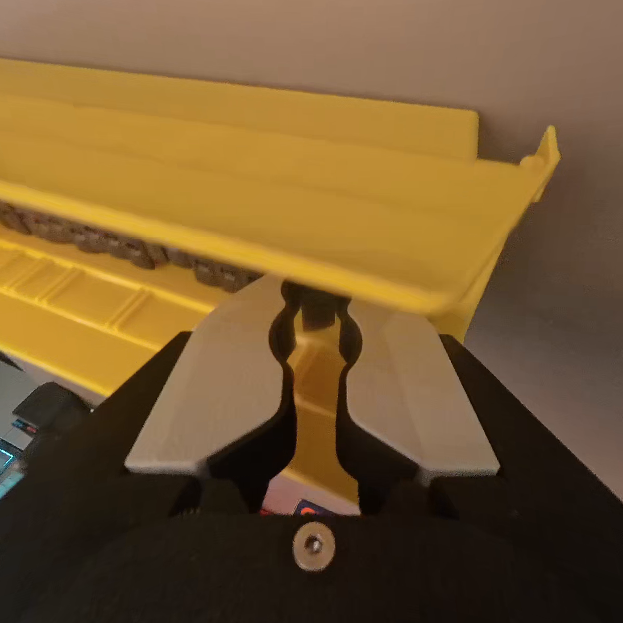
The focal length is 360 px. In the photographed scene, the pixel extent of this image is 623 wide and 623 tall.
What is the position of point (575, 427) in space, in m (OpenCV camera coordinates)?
(0.152, 0.066, 0.206)

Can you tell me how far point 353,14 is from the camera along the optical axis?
10.9 centimetres

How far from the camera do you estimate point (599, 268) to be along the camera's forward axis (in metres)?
0.14

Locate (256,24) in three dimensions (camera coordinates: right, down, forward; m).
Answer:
(-0.019, -0.101, 0.122)

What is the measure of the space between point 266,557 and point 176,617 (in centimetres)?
1.2

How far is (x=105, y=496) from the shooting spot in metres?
0.06

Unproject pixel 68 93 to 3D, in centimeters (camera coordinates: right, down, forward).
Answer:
(-8.4, -7.6, 12.5)

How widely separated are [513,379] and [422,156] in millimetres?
164

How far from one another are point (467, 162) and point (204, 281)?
129 mm

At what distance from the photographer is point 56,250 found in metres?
0.20

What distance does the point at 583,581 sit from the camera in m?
0.05

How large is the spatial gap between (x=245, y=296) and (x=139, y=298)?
96 millimetres

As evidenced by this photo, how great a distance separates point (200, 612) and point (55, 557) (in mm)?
24

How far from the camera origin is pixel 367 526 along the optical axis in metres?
0.05

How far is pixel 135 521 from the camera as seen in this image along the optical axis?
0.06 m

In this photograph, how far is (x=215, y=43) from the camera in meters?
0.13

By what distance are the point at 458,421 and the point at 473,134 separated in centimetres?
7.7

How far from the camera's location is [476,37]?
0.10 m
